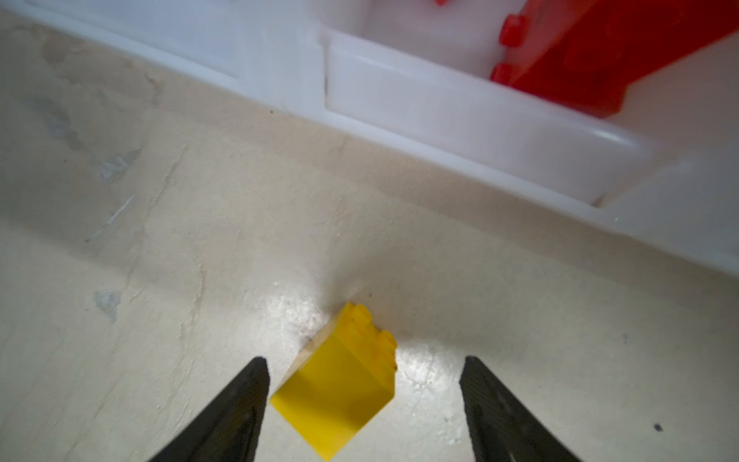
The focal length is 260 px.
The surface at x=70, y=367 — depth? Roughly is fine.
Maybe 151 millimetres.
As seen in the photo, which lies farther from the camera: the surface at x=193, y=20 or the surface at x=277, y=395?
Farther: the surface at x=277, y=395
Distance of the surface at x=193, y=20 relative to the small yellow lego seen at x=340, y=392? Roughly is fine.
Around 130 millimetres, point to point.
